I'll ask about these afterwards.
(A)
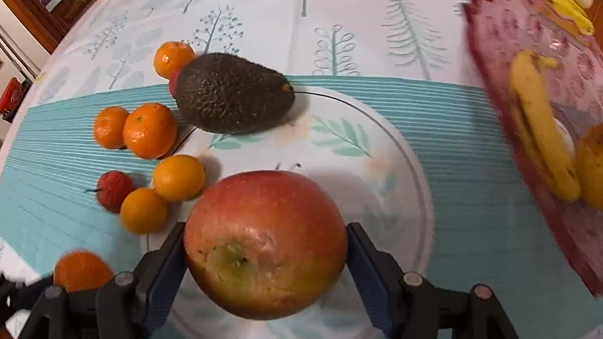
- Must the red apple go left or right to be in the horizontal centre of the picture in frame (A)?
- right
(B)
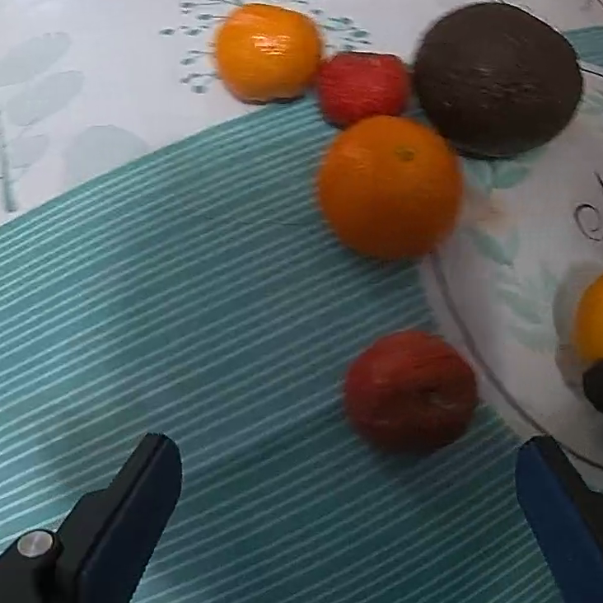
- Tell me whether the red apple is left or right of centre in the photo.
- right
